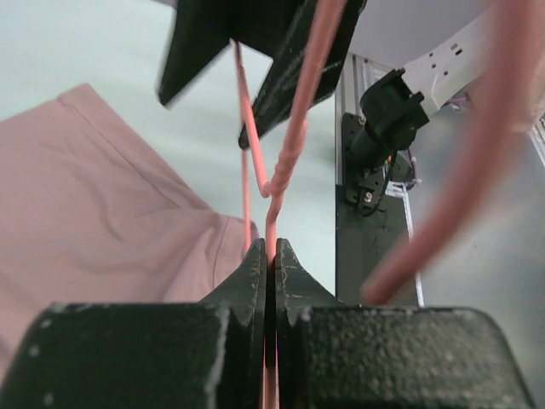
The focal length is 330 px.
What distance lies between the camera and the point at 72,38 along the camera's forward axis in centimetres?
51.2

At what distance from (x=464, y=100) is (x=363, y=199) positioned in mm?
466

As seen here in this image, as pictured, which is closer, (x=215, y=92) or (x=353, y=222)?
(x=353, y=222)

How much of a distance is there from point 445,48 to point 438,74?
0.033m

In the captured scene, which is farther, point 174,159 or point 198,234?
point 174,159

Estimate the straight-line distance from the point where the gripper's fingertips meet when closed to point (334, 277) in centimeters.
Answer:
30.4

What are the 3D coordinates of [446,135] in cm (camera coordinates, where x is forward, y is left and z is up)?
(67.4, -34.9, 14.5)

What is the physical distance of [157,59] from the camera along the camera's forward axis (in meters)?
0.545

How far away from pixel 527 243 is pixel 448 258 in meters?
0.191

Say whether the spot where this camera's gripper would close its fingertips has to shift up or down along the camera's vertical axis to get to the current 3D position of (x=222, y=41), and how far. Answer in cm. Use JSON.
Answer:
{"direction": "up", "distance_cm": 13.1}

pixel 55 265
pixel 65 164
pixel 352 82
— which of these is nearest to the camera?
pixel 55 265

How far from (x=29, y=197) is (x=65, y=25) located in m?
0.323

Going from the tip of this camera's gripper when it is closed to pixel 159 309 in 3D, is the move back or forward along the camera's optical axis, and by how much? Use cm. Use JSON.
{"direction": "back", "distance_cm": 11.5}

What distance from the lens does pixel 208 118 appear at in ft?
1.669

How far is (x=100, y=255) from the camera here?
0.356 m

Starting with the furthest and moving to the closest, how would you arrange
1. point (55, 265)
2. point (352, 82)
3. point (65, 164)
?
1. point (352, 82)
2. point (65, 164)
3. point (55, 265)

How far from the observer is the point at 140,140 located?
44.9cm

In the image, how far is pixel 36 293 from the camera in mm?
320

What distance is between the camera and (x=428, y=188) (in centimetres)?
57.3

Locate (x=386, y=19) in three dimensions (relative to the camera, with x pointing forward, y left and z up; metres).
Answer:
(0.651, -0.219, 0.371)

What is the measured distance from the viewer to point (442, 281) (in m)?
0.475

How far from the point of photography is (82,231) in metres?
0.363

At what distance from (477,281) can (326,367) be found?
559mm

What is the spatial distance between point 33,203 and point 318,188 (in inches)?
14.25

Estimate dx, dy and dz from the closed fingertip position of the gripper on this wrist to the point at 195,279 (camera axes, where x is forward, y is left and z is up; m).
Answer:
(0.224, 0.088, -0.063)

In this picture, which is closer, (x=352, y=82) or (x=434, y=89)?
(x=434, y=89)

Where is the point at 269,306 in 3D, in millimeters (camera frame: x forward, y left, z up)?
(94, 2, -28)
